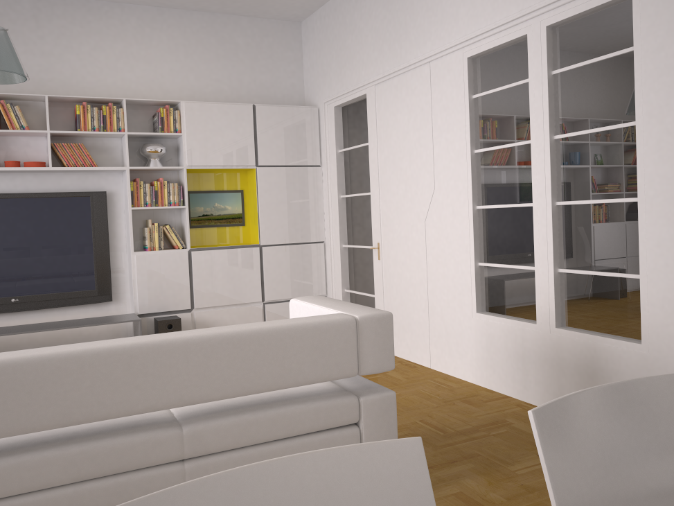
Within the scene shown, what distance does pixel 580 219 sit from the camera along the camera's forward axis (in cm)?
362

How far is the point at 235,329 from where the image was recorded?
7.90 feet

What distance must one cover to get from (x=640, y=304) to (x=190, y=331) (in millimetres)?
2374

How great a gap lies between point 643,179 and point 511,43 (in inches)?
54.5

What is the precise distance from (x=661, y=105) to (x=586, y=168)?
582 mm

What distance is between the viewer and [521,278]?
410cm

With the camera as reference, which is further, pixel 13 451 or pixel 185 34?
pixel 185 34

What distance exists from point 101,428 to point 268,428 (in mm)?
627

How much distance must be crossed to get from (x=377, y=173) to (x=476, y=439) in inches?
111

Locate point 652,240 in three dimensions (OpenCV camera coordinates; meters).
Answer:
(1.62, -0.06, 3.15)

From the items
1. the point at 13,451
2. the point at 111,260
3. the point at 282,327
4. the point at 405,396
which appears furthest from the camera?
the point at 111,260

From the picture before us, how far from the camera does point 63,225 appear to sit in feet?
19.0

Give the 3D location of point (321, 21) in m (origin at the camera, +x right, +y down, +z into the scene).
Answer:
(-0.16, -2.46, 6.46)

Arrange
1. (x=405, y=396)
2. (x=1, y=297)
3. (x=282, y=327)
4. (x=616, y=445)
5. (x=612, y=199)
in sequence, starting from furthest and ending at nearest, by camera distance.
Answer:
(x=1, y=297) → (x=405, y=396) → (x=612, y=199) → (x=282, y=327) → (x=616, y=445)

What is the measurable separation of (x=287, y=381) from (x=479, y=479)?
114 centimetres

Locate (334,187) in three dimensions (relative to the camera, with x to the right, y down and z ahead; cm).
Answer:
(-2, -69, 642)

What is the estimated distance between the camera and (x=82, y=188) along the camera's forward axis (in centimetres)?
592

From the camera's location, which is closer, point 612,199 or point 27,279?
point 612,199

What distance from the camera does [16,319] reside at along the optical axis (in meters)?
5.72

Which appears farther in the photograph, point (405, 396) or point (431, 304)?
point (431, 304)

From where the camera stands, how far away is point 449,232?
470 centimetres

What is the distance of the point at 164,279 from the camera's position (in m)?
6.00

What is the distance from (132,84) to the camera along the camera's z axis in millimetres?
6165
